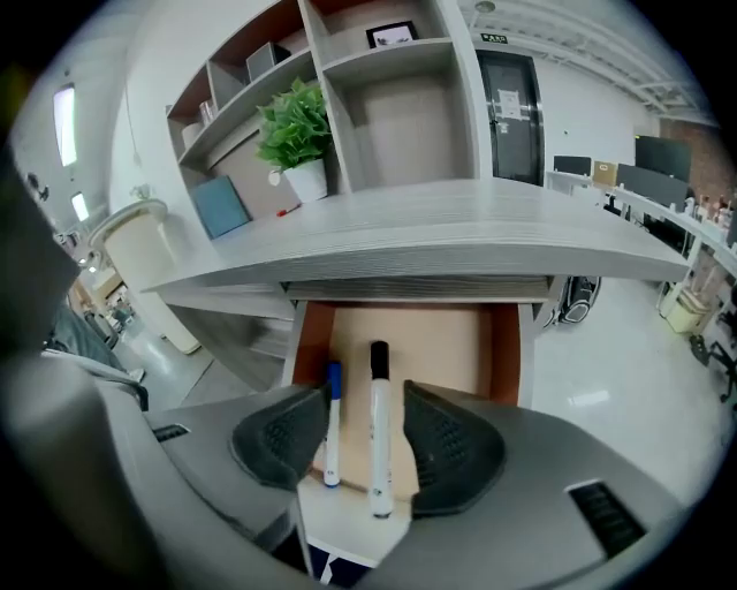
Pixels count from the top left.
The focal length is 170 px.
> Compute the depth of point x=333, y=163 in camera coordinates. Tell me briefly.
It's 41.5 centimetres away.
> Range to point x=314, y=292? Tell me briefly.
It's 13.5 centimetres away.
> From where this photo was taken, how far away is point x=222, y=360? Tell me briefly.
Its depth is about 56.2 centimetres.
